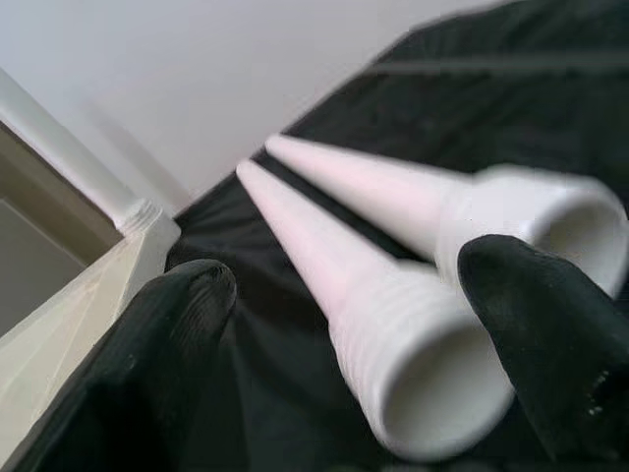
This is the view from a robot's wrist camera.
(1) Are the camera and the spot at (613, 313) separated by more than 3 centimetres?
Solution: Yes.
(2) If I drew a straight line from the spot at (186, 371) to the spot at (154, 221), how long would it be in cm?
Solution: 53.9
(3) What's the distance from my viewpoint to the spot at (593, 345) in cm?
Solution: 6.0
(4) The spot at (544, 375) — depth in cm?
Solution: 7.3
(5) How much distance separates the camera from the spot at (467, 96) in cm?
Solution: 38.1
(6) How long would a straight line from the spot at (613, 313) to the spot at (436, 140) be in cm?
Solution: 30.6
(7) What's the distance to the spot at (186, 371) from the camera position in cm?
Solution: 7.2
